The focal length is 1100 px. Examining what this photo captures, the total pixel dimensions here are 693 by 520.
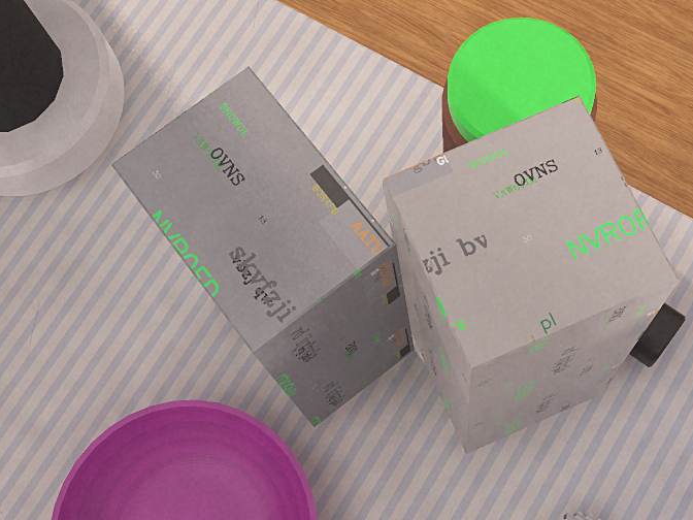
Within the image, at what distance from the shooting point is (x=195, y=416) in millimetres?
531

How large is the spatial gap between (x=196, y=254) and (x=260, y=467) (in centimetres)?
17.2

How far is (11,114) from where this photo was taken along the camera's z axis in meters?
0.556

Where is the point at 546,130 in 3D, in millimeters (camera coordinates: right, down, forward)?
(66, -43, 362)

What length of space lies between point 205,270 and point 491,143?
0.110m

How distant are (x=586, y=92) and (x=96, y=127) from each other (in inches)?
10.63

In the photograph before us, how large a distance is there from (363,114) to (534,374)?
23.8 centimetres

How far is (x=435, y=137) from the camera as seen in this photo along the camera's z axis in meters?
0.584

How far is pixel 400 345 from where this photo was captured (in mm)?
521

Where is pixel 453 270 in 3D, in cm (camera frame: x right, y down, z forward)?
(3.4, 0.3, 35.1)

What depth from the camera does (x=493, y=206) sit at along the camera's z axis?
0.356m

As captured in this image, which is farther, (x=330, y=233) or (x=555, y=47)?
(x=555, y=47)

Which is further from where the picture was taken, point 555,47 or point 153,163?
point 555,47

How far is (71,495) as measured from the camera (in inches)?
20.57

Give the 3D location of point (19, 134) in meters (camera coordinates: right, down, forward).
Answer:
(-0.168, -0.064, 0.569)

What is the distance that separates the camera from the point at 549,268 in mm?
348

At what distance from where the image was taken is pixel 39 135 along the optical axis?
22.34 inches

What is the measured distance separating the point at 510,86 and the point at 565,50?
0.087ft

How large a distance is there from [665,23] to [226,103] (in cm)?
97.1

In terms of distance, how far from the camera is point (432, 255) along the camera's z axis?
353 millimetres
